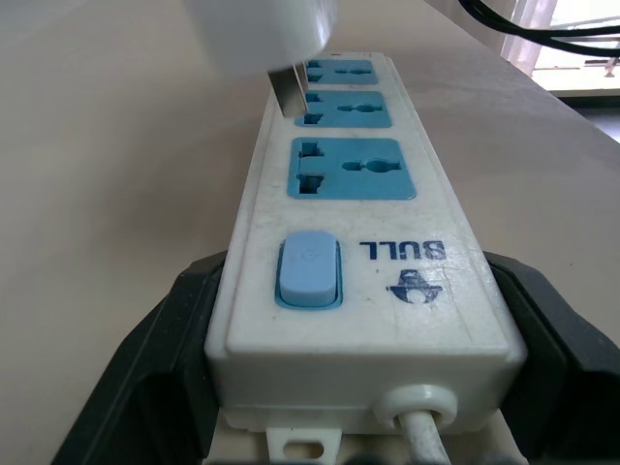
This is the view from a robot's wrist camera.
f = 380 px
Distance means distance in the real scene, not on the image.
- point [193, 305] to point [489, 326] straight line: 53 mm
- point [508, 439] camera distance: 84 mm
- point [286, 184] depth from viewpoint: 98 mm
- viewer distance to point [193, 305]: 70 mm
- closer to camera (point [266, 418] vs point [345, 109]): point [266, 418]
